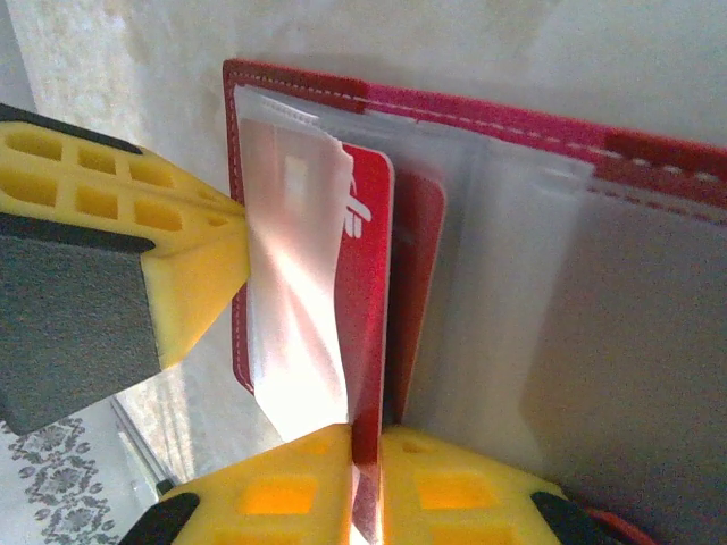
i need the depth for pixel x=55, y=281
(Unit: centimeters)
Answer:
Approx. 8.0 cm
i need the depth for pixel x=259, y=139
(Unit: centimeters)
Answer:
Approx. 10.5 cm
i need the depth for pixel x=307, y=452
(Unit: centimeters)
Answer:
Approx. 7.7 cm
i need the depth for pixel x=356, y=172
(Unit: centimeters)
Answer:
Approx. 7.7 cm
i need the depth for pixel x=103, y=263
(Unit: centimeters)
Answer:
Approx. 8.2 cm
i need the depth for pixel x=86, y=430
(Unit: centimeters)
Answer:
Approx. 53.1 cm
